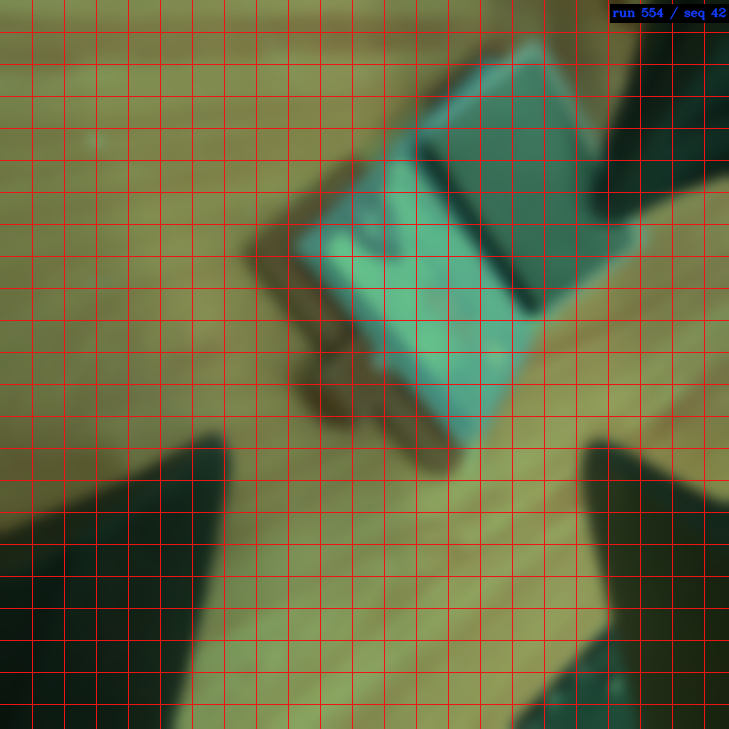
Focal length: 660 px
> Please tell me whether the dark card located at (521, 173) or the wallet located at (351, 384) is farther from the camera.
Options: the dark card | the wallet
the dark card
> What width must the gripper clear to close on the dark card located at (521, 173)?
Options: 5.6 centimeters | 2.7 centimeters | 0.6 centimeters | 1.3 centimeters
5.6 centimeters
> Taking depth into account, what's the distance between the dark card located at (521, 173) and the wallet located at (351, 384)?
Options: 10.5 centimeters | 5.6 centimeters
10.5 centimeters
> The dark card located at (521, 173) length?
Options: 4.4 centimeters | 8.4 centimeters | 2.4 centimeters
8.4 centimeters
